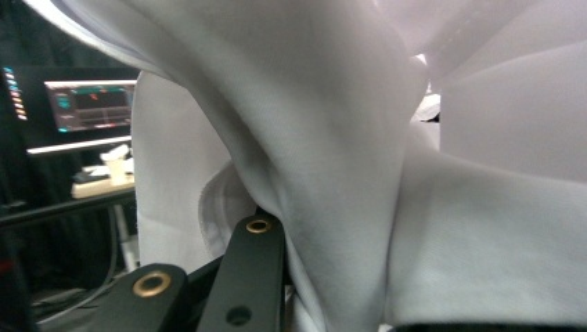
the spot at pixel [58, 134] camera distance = 1.27 meters
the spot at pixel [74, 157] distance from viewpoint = 1.35 meters
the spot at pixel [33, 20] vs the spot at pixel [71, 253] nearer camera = the spot at pixel [33, 20]
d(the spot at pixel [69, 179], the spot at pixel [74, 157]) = 0.11 meters
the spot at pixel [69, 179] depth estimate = 1.37 meters
